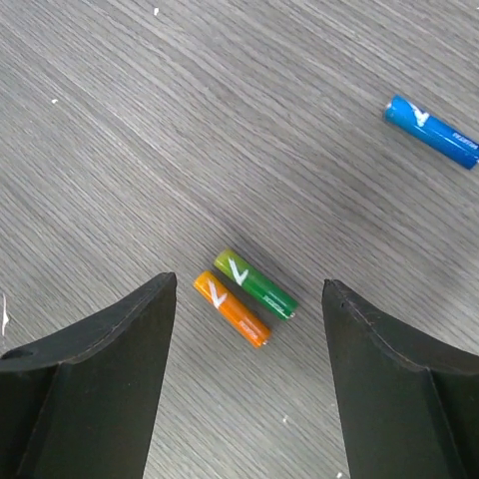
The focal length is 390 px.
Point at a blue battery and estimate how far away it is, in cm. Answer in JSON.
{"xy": [403, 114], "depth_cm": 15.7}
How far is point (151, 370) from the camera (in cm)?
11.6
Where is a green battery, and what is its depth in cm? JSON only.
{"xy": [230, 263], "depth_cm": 17.7}
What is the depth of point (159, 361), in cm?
12.6
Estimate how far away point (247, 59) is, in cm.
18.2
